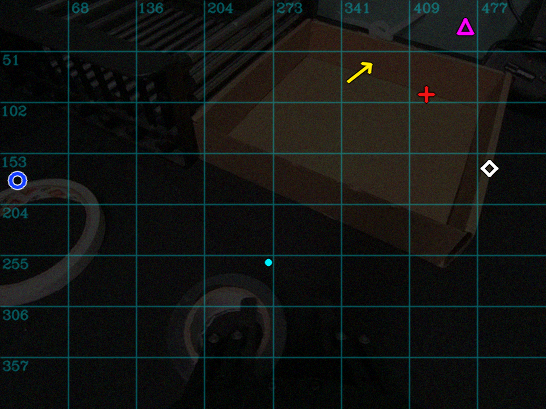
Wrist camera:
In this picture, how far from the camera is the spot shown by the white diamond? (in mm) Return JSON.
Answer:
{"estimate_mm": 217}
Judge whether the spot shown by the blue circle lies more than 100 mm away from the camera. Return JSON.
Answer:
{"estimate": true}
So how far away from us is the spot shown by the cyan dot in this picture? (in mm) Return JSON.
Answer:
{"estimate_mm": 216}
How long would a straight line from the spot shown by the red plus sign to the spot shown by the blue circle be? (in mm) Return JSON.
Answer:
{"estimate_mm": 373}
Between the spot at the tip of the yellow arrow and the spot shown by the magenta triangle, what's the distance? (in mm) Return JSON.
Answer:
{"estimate_mm": 126}
